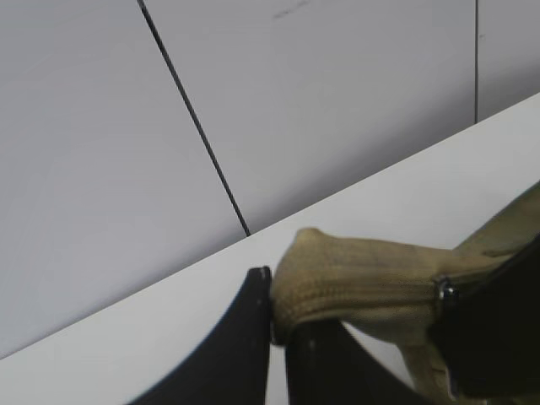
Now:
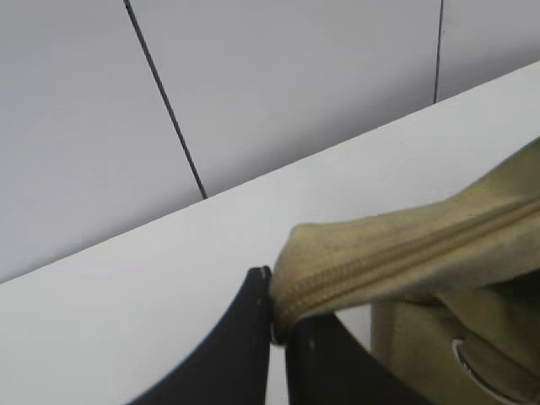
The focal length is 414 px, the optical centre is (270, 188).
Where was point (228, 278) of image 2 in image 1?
hidden
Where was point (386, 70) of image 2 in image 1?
[416, 97]
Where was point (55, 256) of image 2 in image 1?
[103, 303]
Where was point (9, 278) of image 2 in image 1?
[62, 326]
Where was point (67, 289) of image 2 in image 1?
[117, 337]
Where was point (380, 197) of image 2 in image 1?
[419, 231]
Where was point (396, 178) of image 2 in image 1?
[435, 209]
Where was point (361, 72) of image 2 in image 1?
[390, 102]
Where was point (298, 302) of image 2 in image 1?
on the gripper
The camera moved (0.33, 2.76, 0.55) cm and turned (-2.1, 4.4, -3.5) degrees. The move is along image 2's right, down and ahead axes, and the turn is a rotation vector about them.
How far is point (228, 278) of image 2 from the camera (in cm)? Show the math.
In image 1: hidden, so can't triangulate
Depth by eye ≈ 41.6 cm
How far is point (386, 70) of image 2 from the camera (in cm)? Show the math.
In image 1: (416, 97)
Lens distortion: small
With the camera's turn undone = (416, 97) rotated by (2.1, -4.4, 3.5) degrees = (388, 91)
Disparity in y = 91 - 70 = 21 px
Pixels from centre = 91 - 188 = -97 px
Depth = (focal length * move down - pixels from centre * move ahead) / disparity = (414 * 2.76 - (-97) * 0.55) / 21 = (1142.64 - (-53.35)) / 21 = 1195.99 / 21 = 57.0 cm
